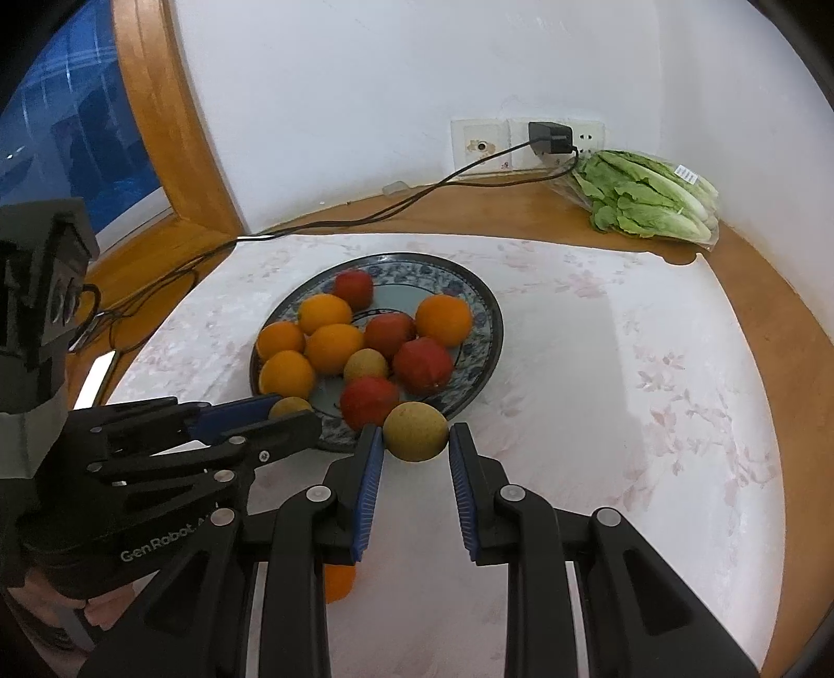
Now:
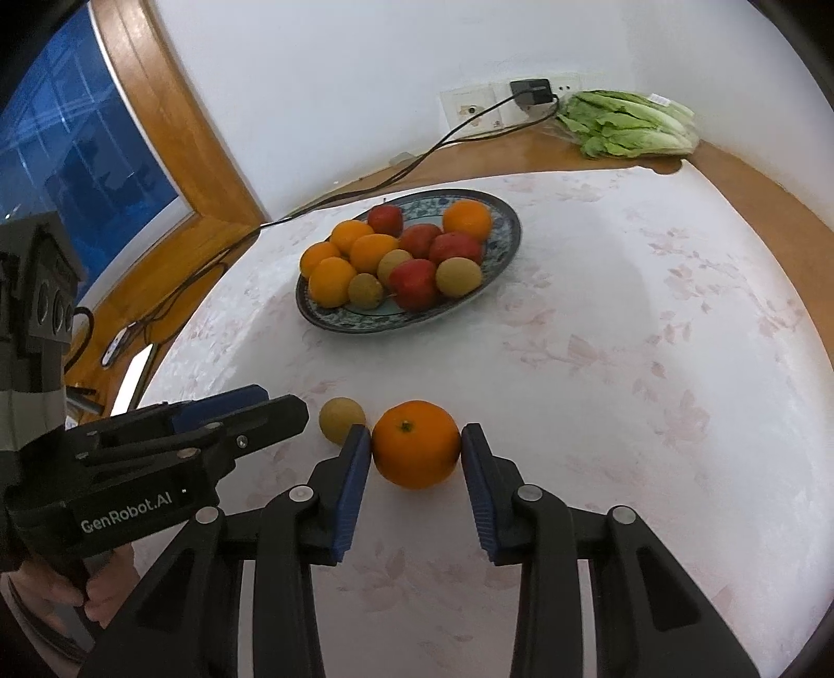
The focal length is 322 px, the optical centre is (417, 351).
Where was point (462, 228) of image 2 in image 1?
[435, 332]
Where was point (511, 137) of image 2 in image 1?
[517, 188]
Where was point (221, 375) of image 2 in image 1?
hidden
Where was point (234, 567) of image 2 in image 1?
on the gripper
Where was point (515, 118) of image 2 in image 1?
[526, 161]
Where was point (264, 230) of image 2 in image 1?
[240, 244]
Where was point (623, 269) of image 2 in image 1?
[603, 407]
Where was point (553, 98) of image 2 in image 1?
[572, 150]
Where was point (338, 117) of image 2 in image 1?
[335, 131]
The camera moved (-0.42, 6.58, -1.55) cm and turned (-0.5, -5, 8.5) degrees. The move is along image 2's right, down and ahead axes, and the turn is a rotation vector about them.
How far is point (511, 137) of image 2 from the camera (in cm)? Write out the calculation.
In image 1: (517, 188)
Lens distortion: too large to triangulate
Depth by eye ~ 39.3 cm
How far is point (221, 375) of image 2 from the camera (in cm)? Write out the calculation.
In image 1: hidden, so can't triangulate
Depth by eye ~ 23.1 cm
